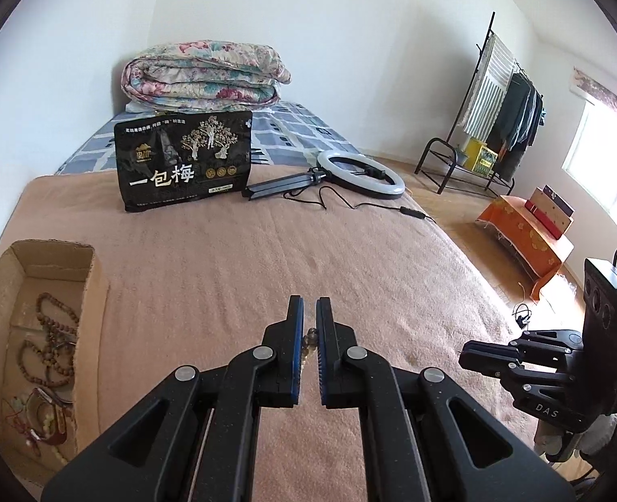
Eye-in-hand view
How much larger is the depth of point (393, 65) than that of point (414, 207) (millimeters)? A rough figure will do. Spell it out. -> Seven hundred seventy-three millimetres
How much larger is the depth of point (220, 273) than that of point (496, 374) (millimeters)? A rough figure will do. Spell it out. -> One hundred sixty-five millimetres
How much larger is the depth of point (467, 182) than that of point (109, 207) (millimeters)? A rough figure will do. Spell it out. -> One thousand nine hundred seventy-eight millimetres
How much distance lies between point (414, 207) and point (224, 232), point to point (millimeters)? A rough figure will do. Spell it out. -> Four hundred eighty-seven millimetres
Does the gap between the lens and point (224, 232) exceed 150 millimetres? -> Yes
